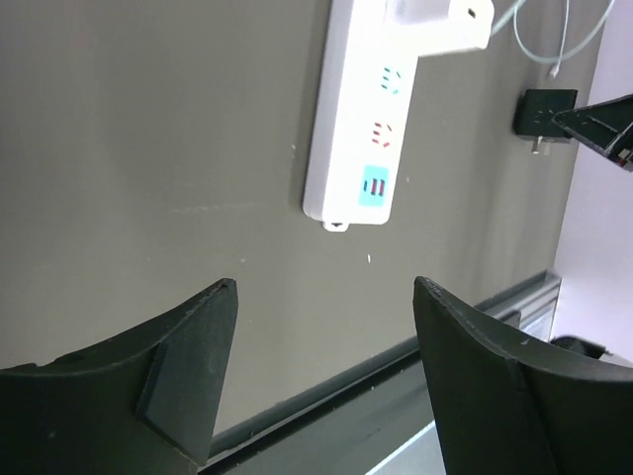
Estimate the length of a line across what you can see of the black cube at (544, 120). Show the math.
True span ≈ 6.6 cm
Edge pixels: (544, 89), (544, 142)
Span in pixels = 142 - 89 = 53 px
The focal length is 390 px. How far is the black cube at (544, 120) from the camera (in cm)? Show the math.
Depth = focal length * true span / span in pixels = 390 * 6.6 / 53 = 48.6 cm
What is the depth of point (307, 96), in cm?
29.0
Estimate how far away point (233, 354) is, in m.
0.301
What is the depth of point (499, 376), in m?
0.073
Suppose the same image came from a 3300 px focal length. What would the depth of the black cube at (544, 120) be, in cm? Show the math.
Depth = focal length * true span / span in pixels = 3300 * 6.6 / 53 = 410.9 cm
